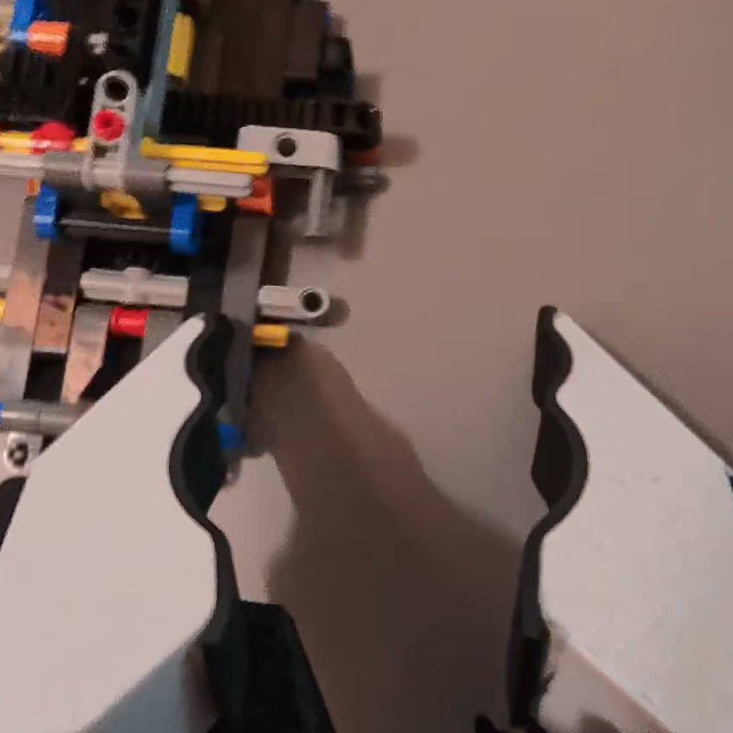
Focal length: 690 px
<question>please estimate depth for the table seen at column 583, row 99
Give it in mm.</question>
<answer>168mm.</answer>
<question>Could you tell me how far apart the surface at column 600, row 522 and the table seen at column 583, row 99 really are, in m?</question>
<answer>0.121m.</answer>
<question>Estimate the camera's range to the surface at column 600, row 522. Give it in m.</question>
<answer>0.082m.</answer>
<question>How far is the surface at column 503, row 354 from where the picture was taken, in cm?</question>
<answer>15.7cm.</answer>
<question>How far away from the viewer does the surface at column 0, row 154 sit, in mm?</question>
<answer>145mm.</answer>
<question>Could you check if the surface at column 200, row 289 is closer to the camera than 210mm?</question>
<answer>Yes.</answer>
